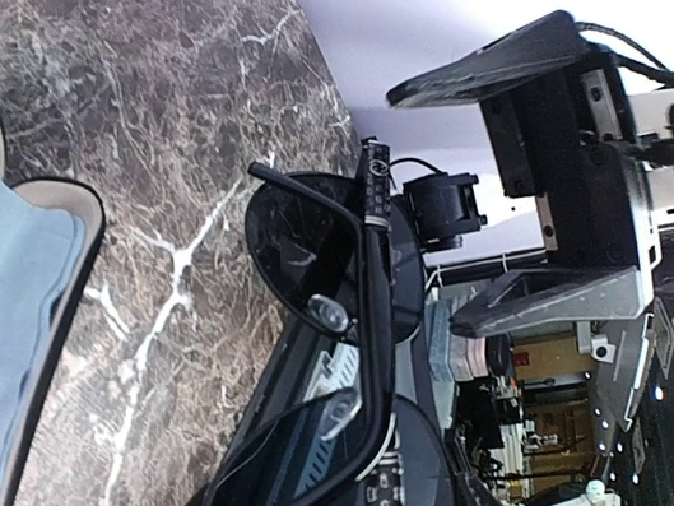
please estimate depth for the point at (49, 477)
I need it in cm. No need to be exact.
15
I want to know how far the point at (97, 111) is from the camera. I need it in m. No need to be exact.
0.22
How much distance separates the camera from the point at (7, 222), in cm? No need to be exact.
15
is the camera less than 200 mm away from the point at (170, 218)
No
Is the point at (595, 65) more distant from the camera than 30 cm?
No
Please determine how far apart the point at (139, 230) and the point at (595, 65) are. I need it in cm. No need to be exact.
25
